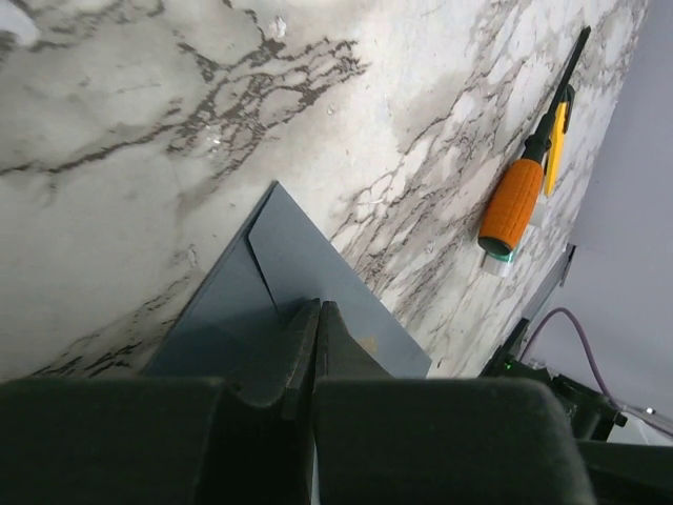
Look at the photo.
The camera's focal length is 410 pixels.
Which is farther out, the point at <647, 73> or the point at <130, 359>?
The point at <647, 73> is more distant.
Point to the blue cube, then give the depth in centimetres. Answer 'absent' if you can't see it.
absent
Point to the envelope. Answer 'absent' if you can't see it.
<306, 263>
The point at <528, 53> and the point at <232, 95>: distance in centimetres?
Straight line: 20.5cm.
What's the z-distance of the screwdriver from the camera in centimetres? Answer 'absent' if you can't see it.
Close to 26.0cm.
